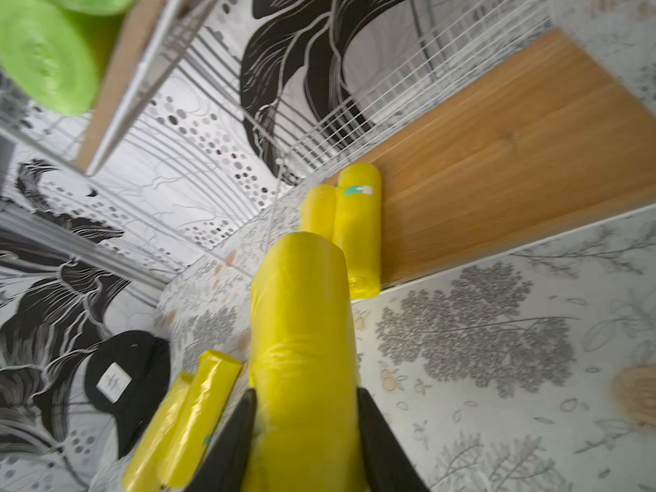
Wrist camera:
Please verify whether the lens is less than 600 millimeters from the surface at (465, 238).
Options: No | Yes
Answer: Yes
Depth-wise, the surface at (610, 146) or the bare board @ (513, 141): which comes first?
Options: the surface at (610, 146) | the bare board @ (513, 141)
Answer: the surface at (610, 146)
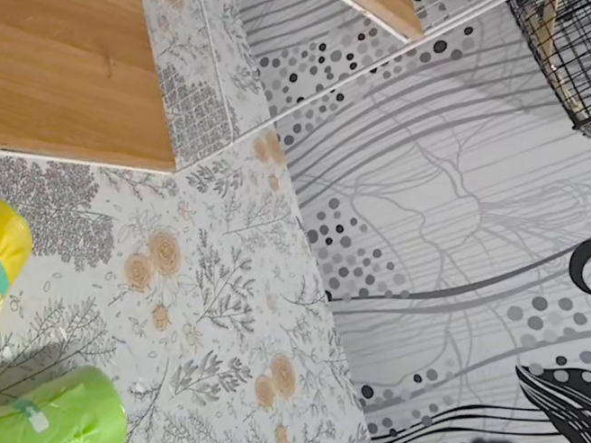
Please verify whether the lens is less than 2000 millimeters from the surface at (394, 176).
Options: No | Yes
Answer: Yes
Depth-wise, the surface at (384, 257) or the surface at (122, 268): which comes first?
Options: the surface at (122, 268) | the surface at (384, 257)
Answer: the surface at (122, 268)
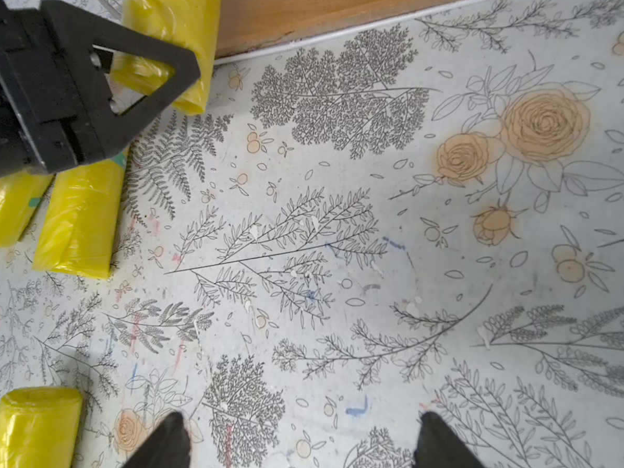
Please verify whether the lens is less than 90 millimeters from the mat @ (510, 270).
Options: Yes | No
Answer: No
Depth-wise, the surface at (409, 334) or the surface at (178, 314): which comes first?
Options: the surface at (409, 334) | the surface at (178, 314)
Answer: the surface at (409, 334)
